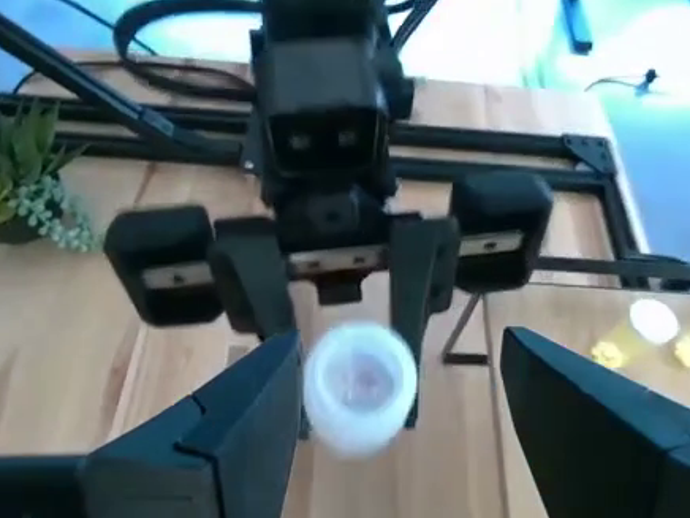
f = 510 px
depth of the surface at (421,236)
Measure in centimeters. 20.5
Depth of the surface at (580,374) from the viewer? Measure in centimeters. 8.0
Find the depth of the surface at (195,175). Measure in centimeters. 59.0
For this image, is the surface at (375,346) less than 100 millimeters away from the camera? No
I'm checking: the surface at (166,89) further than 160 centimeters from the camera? No
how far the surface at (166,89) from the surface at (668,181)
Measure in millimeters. 1774
